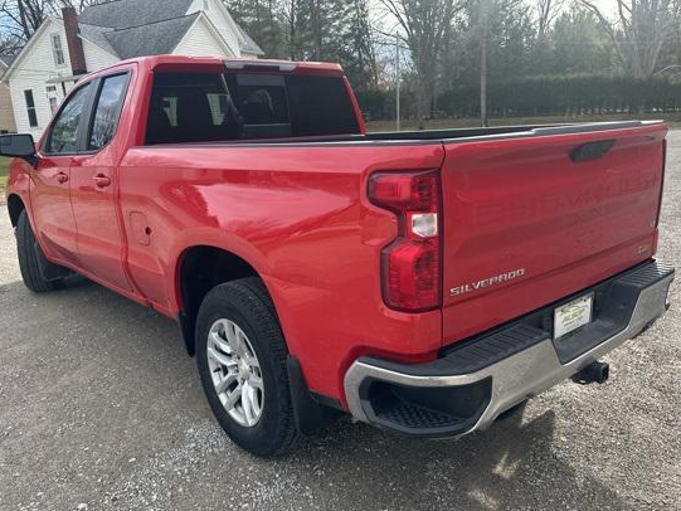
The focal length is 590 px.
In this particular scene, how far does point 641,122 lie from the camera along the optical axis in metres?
2.97

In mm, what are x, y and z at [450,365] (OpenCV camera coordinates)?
(389, 392, 2069)

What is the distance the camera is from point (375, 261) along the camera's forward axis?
206cm

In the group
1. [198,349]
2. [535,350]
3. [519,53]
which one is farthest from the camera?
[519,53]

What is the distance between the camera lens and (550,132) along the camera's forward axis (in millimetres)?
2329

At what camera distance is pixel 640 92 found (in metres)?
33.2

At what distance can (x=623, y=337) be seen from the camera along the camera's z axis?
2.73 m

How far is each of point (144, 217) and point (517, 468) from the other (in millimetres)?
2430

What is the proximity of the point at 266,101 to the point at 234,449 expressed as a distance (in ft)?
8.20

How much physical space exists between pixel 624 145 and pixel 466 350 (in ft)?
4.33

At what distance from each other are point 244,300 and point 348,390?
29.0 inches

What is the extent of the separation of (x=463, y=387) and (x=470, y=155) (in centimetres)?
81

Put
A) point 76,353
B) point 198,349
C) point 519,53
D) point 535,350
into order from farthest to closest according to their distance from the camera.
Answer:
point 519,53 → point 76,353 → point 198,349 → point 535,350

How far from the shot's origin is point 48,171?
15.6 ft

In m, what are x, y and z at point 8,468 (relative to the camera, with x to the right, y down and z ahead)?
(-1.70, 1.09, 3.01)

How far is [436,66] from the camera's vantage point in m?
36.6

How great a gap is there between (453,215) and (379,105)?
136 feet

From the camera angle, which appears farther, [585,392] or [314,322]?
[585,392]

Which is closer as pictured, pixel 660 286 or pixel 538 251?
pixel 538 251

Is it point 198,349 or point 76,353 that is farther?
point 76,353

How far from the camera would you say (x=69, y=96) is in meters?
4.67

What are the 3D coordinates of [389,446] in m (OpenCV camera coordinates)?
(0.25, 0.98, 2.99)

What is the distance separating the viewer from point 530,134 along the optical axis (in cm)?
231
